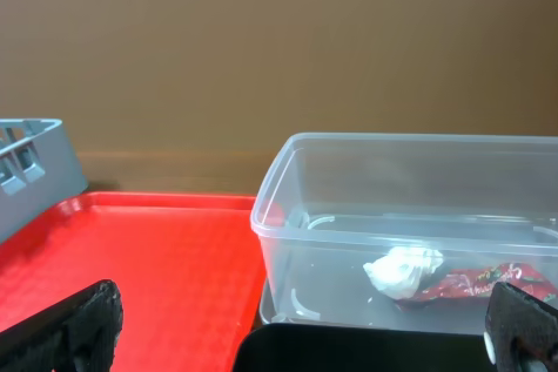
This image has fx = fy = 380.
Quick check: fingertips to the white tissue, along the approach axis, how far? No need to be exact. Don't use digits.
six inches

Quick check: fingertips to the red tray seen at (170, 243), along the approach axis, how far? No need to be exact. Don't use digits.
eleven inches

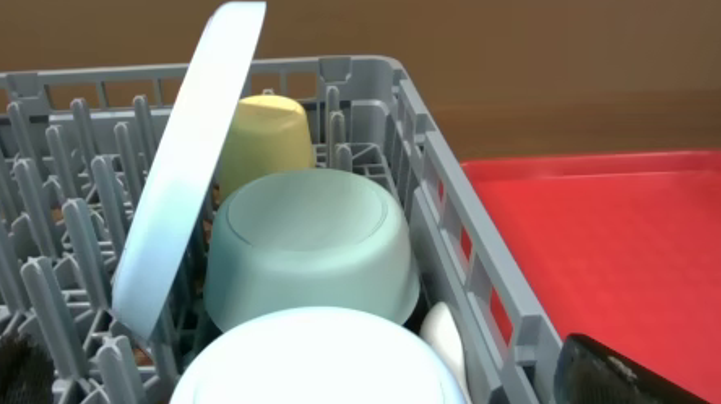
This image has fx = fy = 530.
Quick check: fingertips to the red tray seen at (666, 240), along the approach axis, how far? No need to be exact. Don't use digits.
ten inches

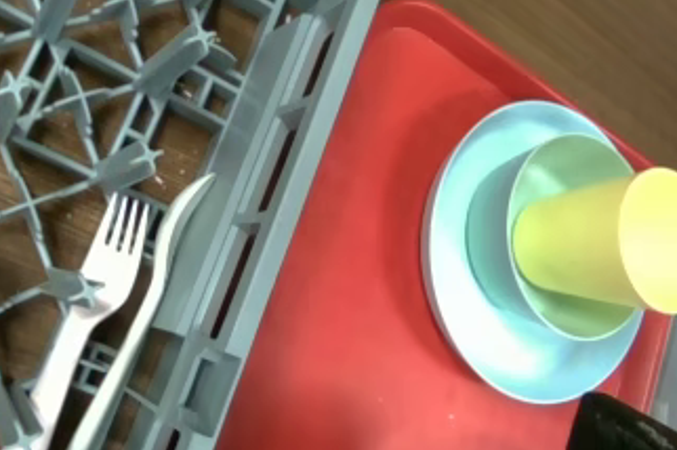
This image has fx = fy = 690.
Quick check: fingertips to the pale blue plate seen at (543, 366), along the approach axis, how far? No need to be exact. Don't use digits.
ten inches

